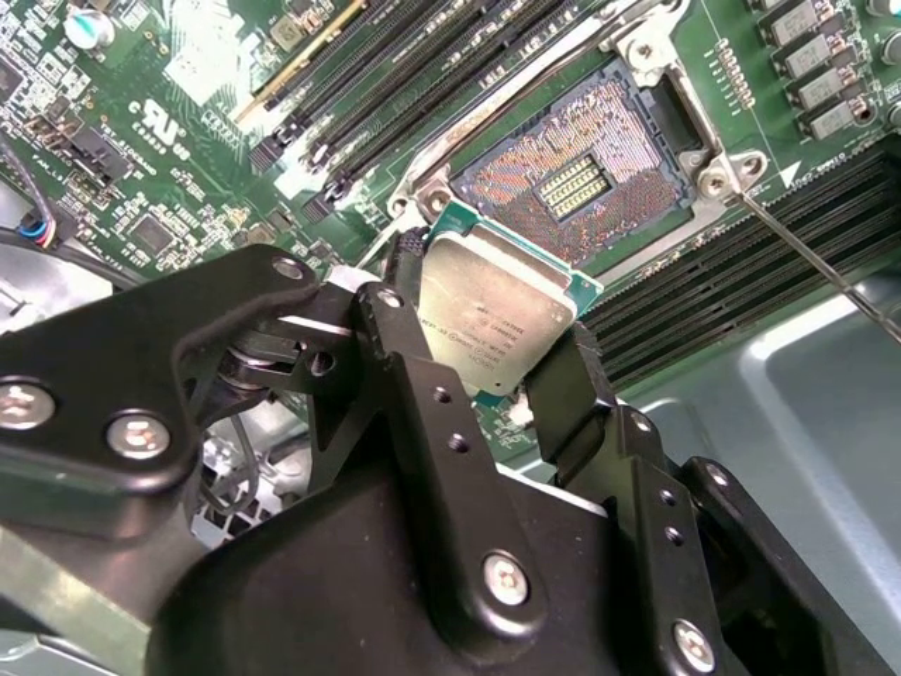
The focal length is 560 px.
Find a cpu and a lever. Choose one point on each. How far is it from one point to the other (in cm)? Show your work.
Cpu: at (492, 317), depth ≈ 14.8 cm
Lever: at (817, 262), depth ≈ 14.2 cm
Difference across the image ≈ 8.4 cm
Depth difference = 14.8 - 14.2 = 0.6 cm
Total distance = √(difference across the image² + depth difference²) = √(8.4² + 0.6²) = 8.4 cm
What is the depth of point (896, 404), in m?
0.164
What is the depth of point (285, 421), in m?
0.255
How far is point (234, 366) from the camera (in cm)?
10.7
